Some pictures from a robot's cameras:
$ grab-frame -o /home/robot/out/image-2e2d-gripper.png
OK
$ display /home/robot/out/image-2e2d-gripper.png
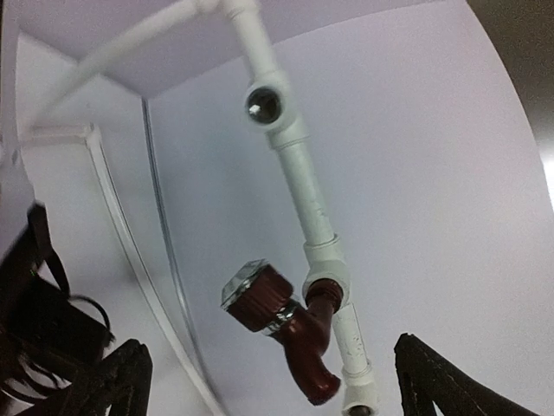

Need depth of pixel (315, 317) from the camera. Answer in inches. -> Its depth is about 6.7 in.
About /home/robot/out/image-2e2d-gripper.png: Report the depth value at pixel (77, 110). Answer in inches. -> It's about 18.9 in away.
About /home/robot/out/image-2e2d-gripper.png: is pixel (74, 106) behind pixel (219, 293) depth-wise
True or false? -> false
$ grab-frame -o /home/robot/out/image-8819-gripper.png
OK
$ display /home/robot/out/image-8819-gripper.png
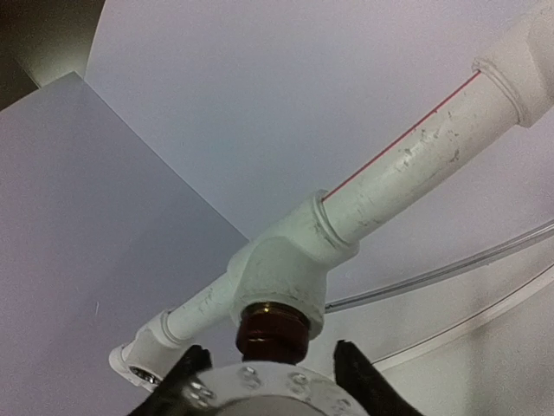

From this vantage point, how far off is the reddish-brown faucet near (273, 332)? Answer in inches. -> 4.0 in or so.
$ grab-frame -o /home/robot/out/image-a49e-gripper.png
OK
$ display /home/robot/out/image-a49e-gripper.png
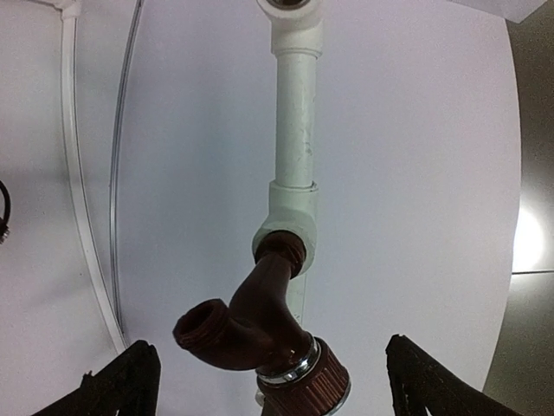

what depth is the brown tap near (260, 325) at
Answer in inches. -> I'd say 3.8 in.
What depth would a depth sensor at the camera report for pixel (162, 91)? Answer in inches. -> Its depth is about 23.5 in.
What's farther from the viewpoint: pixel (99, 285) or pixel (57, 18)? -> Pixel (99, 285).
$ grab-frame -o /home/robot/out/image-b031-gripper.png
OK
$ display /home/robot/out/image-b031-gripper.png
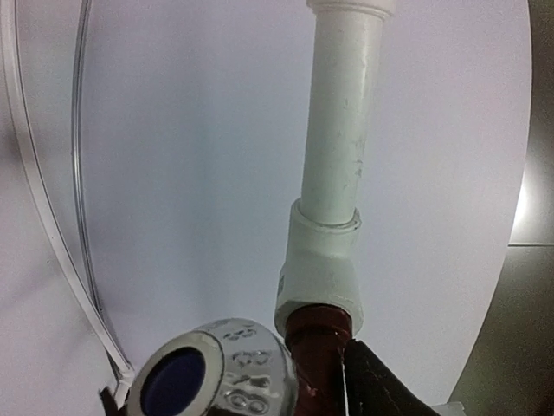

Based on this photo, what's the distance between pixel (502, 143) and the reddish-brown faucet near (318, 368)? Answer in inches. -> Around 25.3 in, point to point.
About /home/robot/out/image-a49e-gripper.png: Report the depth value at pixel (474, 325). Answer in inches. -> Roughly 21.9 in.
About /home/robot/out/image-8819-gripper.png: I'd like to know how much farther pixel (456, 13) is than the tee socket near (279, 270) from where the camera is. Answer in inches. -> 6.5 in.
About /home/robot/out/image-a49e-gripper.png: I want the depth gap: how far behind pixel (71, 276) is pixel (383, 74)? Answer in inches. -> It's 4.3 in farther away.
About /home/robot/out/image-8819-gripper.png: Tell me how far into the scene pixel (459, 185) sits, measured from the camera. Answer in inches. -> It's 17.3 in away.
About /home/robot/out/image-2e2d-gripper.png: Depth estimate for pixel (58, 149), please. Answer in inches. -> Somewhere near 16.5 in.
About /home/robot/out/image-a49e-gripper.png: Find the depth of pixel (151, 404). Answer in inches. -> 3.2 in from the camera.
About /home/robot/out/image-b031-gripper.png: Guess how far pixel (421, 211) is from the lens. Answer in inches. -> Maybe 20.7 in.
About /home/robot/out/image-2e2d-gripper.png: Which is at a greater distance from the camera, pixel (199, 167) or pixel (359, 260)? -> The farther one is pixel (199, 167).
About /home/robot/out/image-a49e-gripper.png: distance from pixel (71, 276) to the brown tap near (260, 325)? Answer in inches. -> I'd say 19.6 in.
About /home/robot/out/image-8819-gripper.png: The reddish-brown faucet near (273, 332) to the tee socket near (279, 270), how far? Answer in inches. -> About 1.0 in apart.
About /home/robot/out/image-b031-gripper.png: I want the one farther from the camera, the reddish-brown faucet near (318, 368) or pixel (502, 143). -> Pixel (502, 143) is the farther one.
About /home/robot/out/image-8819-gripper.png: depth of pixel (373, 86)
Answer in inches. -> Somewhere near 16.2 in.
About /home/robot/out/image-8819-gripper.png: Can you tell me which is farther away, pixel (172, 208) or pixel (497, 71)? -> My answer is pixel (172, 208).
